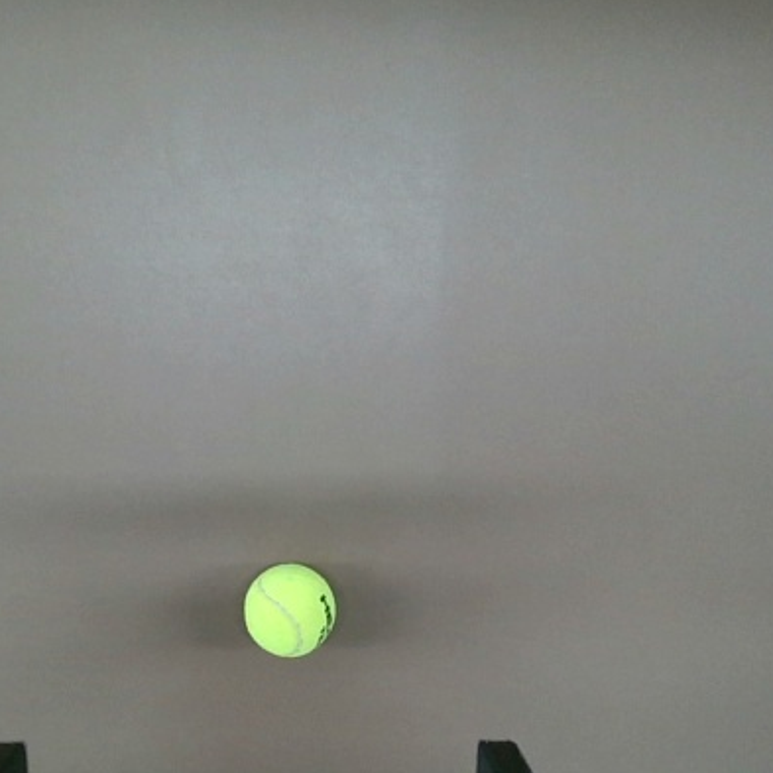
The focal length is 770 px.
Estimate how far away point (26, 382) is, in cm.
54.6
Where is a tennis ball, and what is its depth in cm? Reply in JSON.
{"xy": [290, 606], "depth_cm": 51.6}
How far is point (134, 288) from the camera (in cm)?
53.4
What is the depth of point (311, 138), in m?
0.52
